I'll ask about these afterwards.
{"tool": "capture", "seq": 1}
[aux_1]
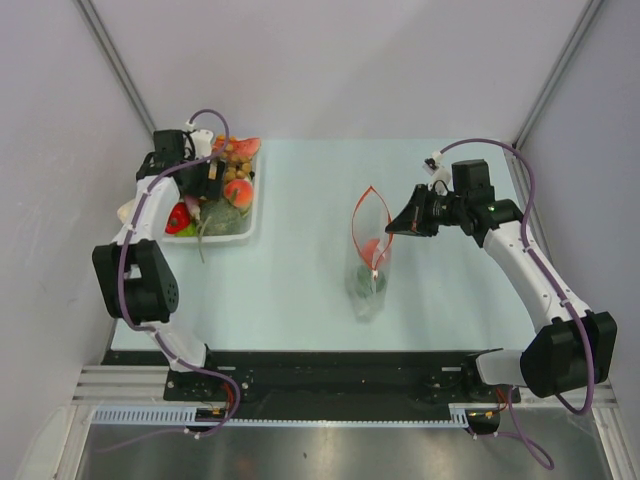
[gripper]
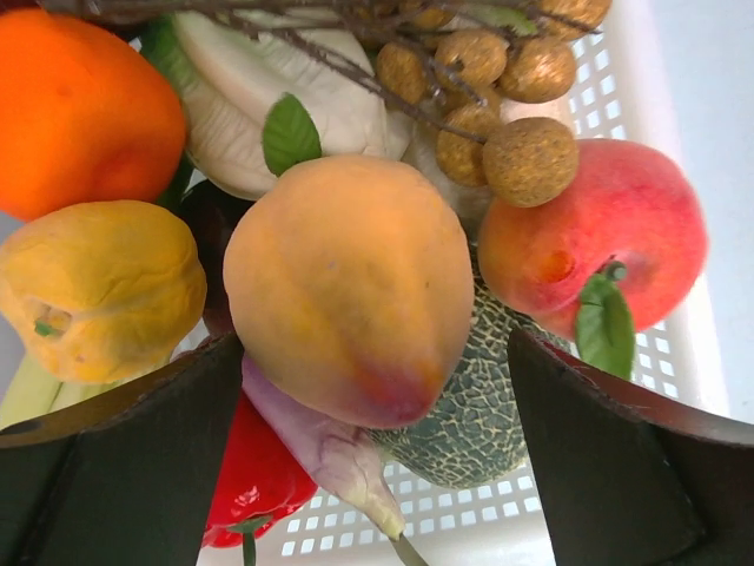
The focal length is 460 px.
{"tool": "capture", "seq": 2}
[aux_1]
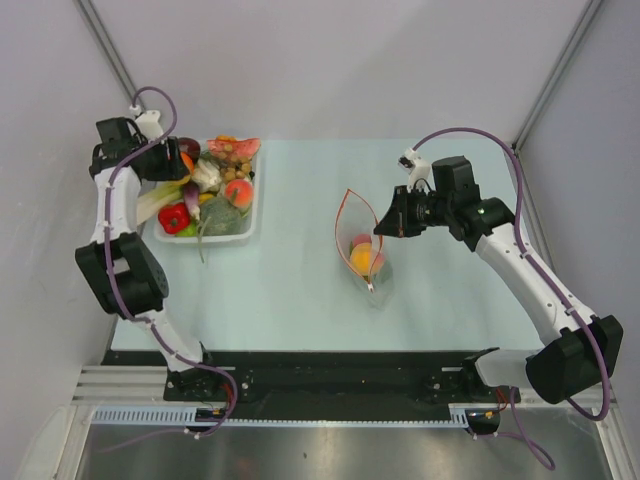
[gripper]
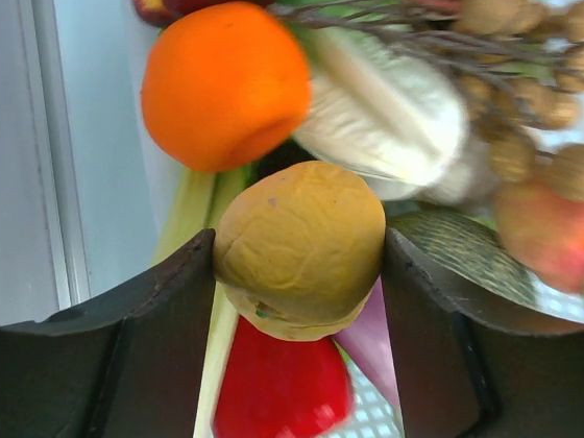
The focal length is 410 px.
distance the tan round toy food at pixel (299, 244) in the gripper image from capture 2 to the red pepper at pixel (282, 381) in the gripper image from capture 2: 9.7 centimetres
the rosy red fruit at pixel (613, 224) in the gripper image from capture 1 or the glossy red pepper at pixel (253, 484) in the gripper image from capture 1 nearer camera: the rosy red fruit
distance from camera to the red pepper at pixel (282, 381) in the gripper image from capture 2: 18.8 centimetres
